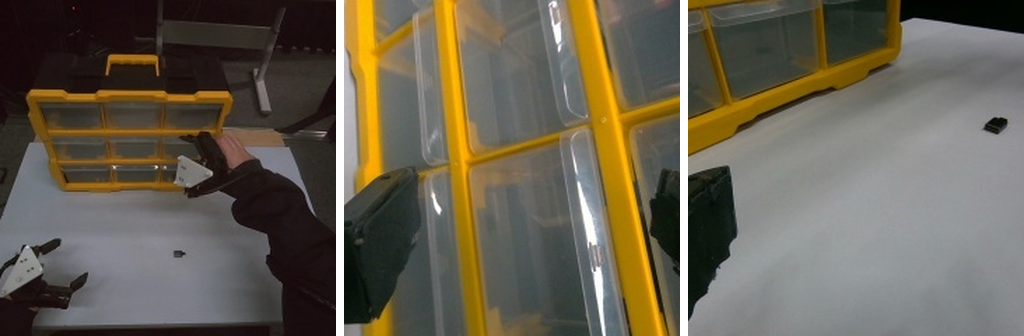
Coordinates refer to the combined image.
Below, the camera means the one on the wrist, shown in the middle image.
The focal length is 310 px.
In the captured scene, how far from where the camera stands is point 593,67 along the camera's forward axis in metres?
0.152

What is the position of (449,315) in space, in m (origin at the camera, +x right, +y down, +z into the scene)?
(-0.038, 0.090, 0.183)

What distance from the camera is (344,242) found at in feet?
0.206

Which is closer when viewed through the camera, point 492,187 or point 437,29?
point 492,187

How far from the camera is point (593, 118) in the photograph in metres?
0.150

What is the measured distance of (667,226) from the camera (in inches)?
3.42

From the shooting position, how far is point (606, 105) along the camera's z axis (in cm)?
14.8

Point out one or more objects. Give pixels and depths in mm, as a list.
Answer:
- yellow divider (617, 210): 141 mm

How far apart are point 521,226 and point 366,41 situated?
0.217 m

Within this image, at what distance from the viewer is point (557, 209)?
0.530ft

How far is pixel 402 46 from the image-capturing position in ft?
0.800

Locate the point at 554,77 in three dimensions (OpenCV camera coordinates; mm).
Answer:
(22, -47, 157)

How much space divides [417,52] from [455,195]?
0.107m

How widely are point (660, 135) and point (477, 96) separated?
0.112 m

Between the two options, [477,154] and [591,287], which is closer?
[591,287]

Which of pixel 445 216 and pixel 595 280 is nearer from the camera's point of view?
pixel 595 280

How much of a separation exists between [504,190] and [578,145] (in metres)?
0.054

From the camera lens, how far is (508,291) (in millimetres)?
174
